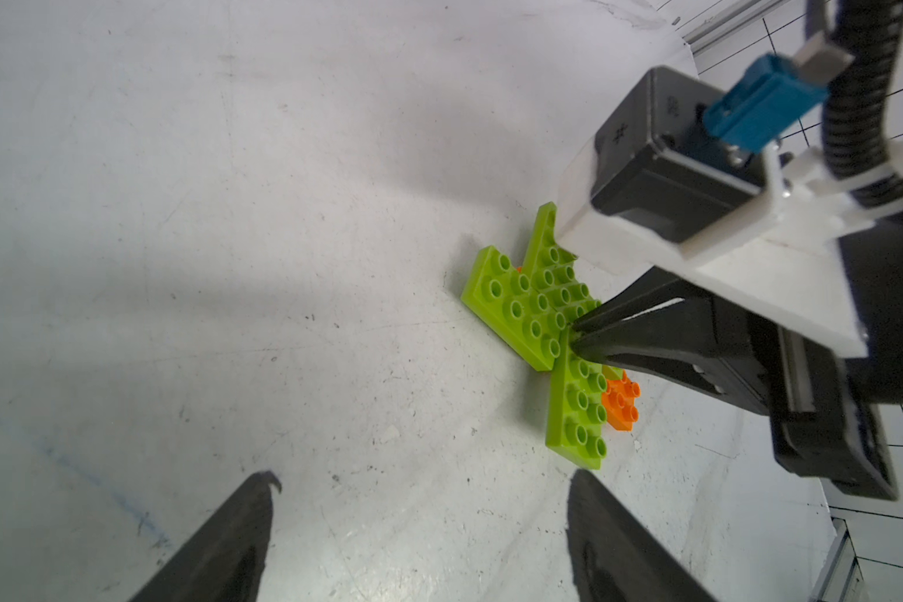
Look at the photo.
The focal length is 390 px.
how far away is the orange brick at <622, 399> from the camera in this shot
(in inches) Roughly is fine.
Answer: 10 inches
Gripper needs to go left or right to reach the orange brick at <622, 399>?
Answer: Right
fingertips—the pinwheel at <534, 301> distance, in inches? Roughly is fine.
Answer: 5 inches
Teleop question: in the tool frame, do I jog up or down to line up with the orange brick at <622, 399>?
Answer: Down
